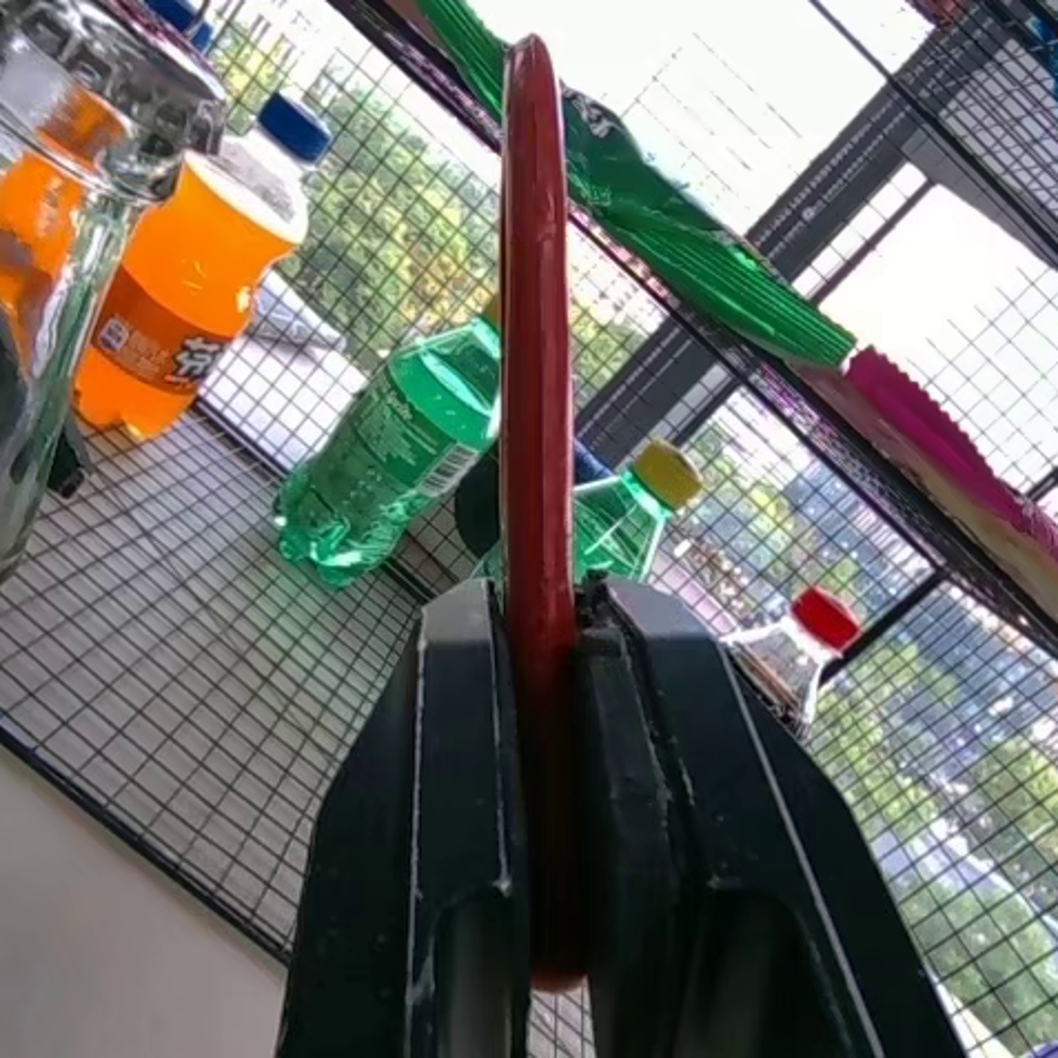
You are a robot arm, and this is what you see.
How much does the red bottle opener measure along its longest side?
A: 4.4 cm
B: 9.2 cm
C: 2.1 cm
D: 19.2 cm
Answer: B
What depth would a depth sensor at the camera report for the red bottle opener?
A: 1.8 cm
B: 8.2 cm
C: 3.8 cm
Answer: B
